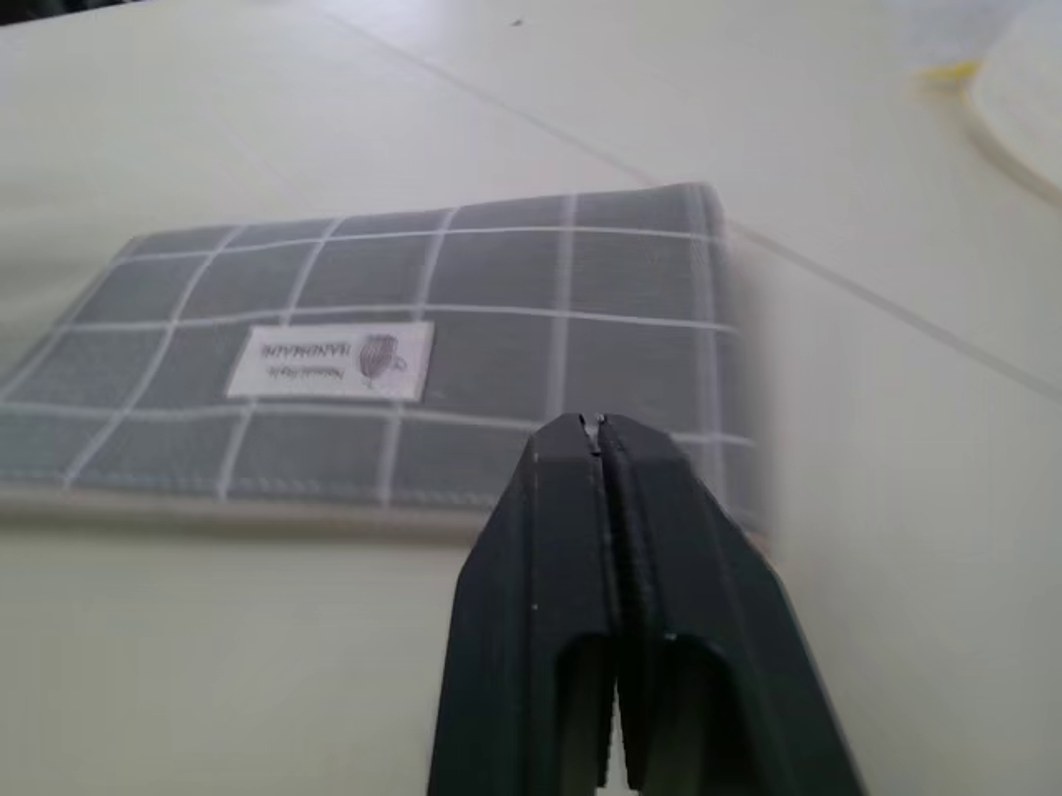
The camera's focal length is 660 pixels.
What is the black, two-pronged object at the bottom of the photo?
The gripper's closed jaws

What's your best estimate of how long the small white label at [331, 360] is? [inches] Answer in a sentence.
Taking its longest dimension, the small white label at [331, 360] measures about 2.1 inches.

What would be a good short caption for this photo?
Gripper over a grey checked fabric item

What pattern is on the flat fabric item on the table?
It has a grid of thin white lines on a grey background.

